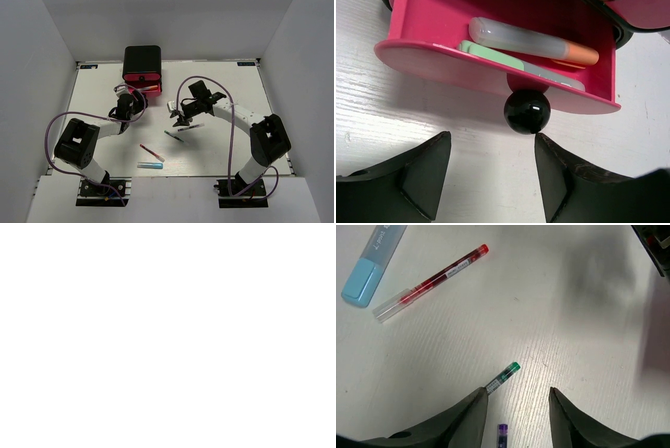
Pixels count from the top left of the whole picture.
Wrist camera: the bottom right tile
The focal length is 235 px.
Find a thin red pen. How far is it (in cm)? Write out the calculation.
Pixel: (432, 280)
Edges: (375, 317), (485, 244)
Apparent size = sqrt((485 - 375)^2 + (317 - 244)^2) = 132 px
Real size ≈ 14.2 cm
Depth = focal length * real size / apparent size = 235 * 14.2 / 132 = 25.3 cm
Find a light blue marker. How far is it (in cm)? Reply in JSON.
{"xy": [372, 259], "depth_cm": 23.4}
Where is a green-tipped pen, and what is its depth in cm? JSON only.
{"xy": [503, 376], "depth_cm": 25.4}
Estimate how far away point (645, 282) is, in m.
0.311
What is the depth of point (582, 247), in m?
0.297
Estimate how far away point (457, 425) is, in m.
0.089
